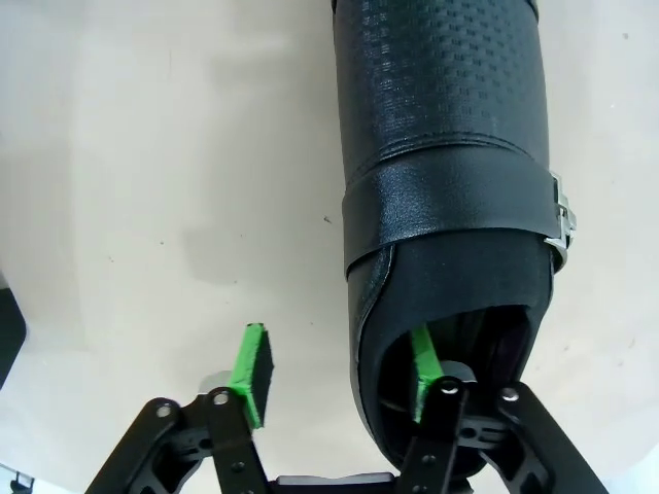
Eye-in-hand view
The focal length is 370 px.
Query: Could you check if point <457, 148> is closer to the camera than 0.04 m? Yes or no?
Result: no
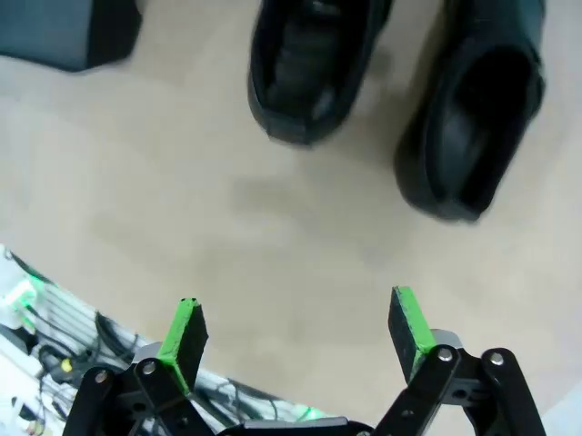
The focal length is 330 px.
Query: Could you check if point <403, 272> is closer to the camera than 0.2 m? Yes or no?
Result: no
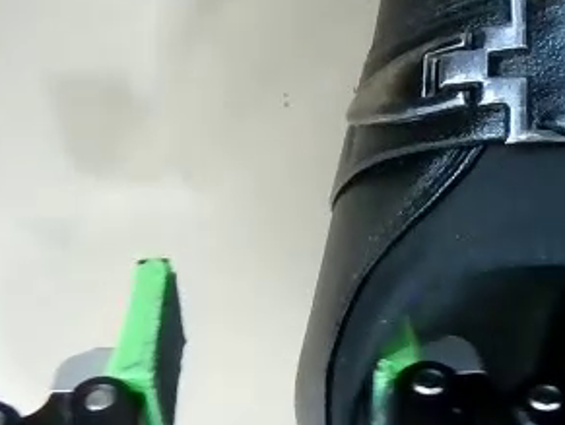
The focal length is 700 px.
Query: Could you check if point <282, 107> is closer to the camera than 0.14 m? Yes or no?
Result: no
